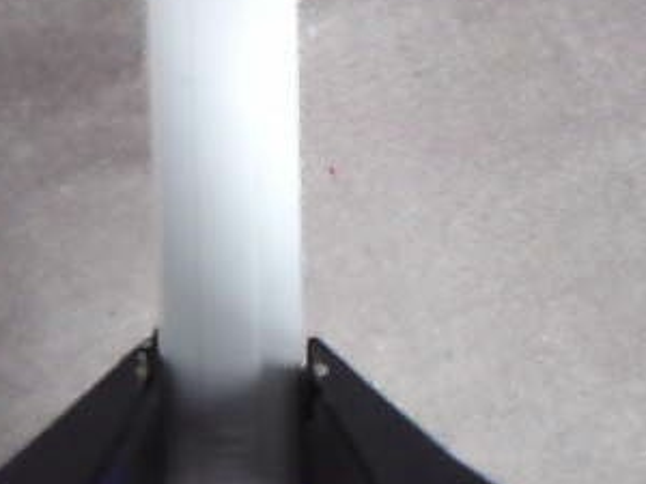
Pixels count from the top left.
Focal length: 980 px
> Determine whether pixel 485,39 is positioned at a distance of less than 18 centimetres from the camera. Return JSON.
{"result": false}
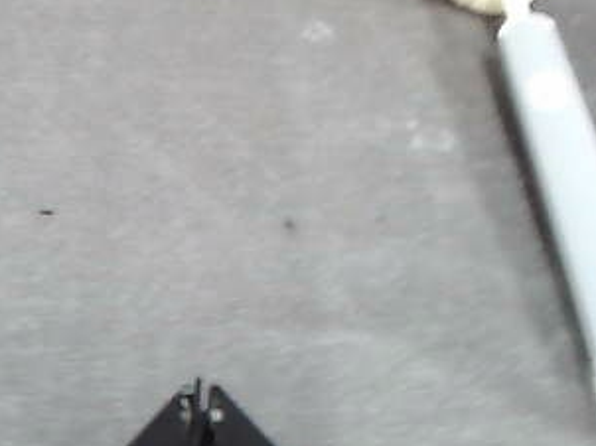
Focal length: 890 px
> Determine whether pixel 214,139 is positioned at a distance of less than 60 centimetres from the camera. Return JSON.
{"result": true}
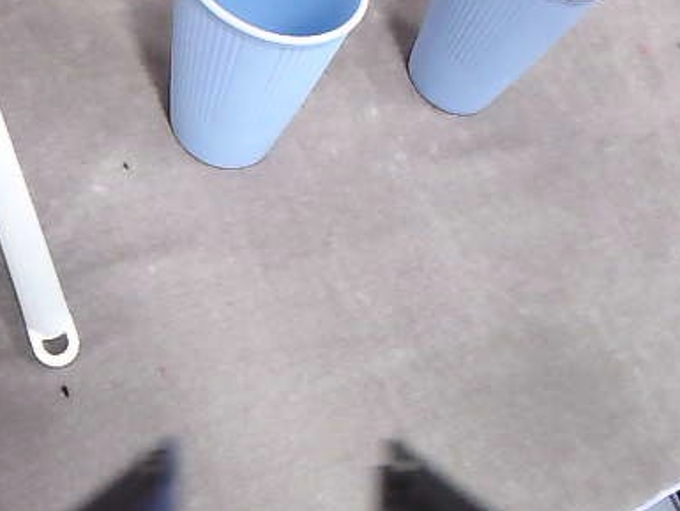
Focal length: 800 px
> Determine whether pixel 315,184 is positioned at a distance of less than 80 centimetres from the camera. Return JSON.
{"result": true}
